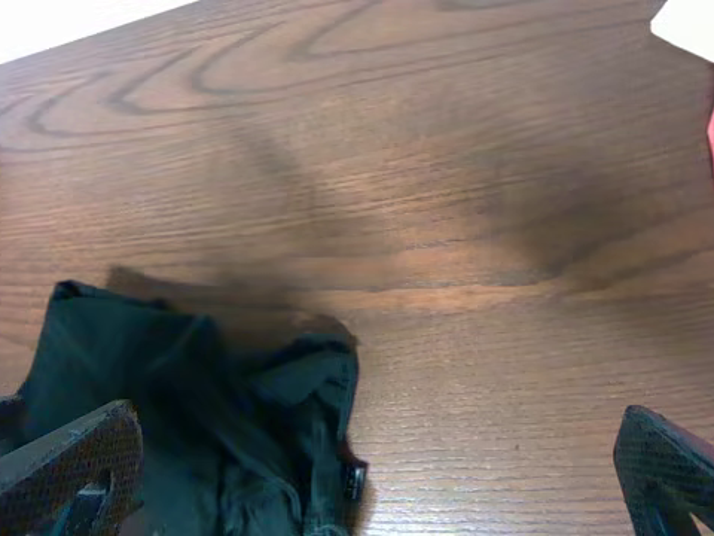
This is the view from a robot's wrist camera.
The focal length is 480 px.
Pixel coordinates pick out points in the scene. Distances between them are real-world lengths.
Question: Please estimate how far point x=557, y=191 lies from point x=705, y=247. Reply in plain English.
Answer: Just about 8.9cm.

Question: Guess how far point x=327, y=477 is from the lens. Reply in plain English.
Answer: I'd say 27.9cm.

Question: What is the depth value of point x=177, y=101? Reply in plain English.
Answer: Around 45.4cm.

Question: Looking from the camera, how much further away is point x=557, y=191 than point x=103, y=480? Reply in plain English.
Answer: Approximately 22.2cm.

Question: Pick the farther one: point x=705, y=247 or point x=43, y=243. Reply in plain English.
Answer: I'd go with point x=43, y=243.

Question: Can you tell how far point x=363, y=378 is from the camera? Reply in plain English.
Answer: Point x=363, y=378 sits about 31.1cm away.

